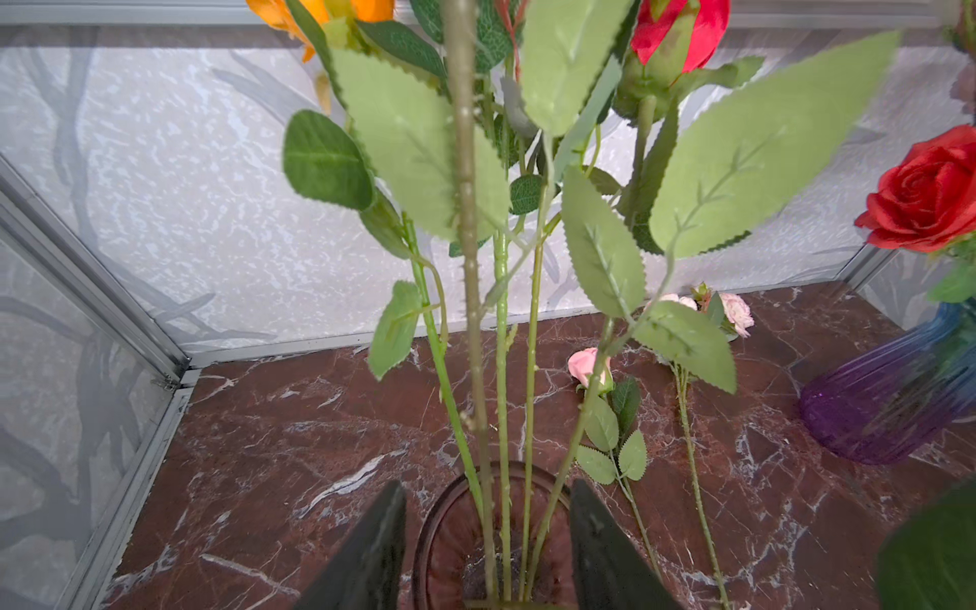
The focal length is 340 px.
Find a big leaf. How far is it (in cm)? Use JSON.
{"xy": [764, 141], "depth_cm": 10.6}
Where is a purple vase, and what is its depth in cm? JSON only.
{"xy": [876, 407], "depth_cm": 38.6}
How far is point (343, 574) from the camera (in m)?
0.063
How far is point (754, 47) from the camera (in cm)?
38.3
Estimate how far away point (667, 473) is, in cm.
40.9
